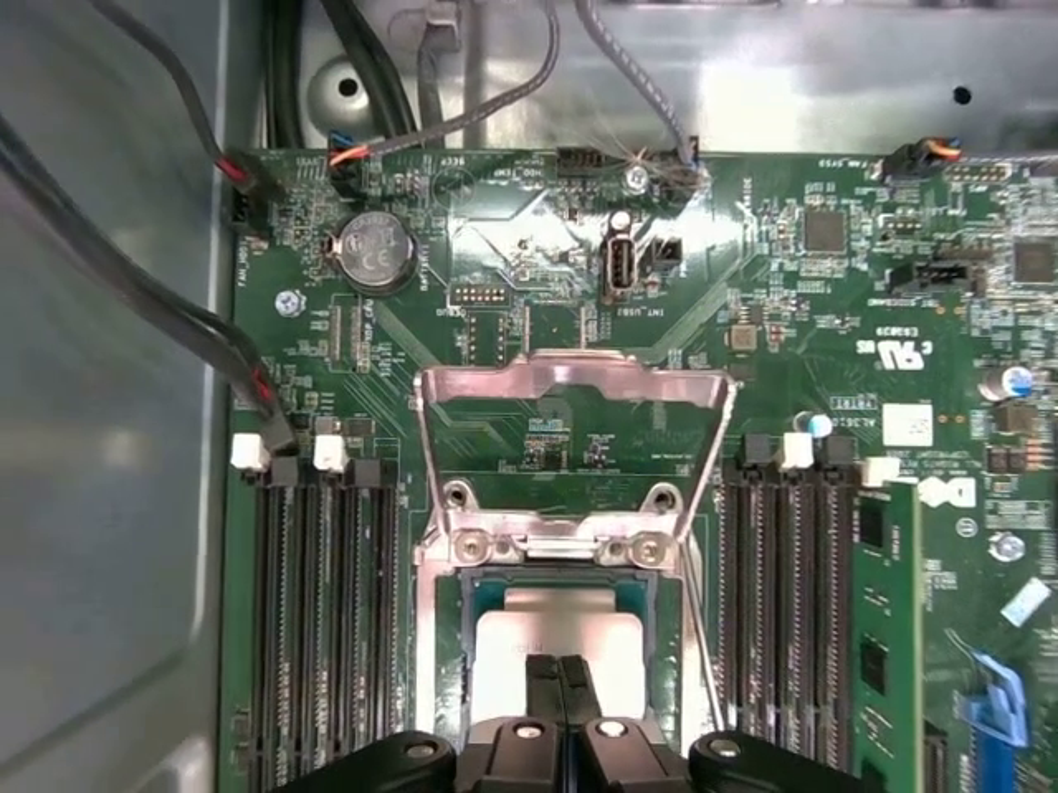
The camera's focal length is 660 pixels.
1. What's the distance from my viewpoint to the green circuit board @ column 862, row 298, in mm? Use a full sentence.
The green circuit board @ column 862, row 298 lies at roughly 178mm from the camera.
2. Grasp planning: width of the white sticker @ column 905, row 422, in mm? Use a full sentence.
The physical width of the white sticker @ column 905, row 422 comes out to 14mm.
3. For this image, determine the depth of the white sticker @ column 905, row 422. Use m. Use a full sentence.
The z-distance from the camera to the white sticker @ column 905, row 422 is 0.18m.
